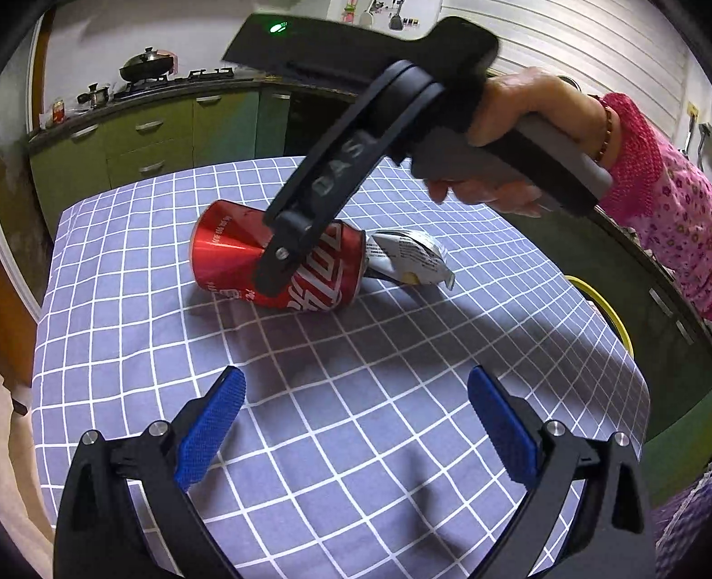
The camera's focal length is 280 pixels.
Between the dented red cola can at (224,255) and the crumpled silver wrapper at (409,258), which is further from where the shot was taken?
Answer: crumpled silver wrapper
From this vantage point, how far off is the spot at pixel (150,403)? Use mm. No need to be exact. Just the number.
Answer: 111
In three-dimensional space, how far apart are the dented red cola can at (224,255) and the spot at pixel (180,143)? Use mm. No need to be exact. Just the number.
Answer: 1369
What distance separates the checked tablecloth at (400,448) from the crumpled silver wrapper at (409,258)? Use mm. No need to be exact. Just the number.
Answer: 140
